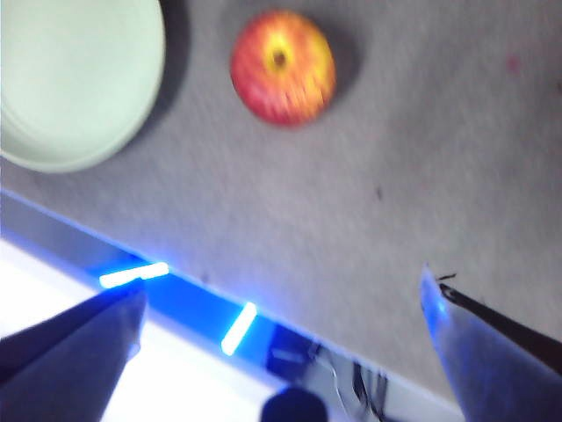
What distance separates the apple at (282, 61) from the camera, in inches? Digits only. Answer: 10.3
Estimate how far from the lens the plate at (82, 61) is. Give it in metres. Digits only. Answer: 0.340
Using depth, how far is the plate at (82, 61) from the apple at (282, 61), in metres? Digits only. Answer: 0.190
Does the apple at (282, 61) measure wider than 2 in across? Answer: yes
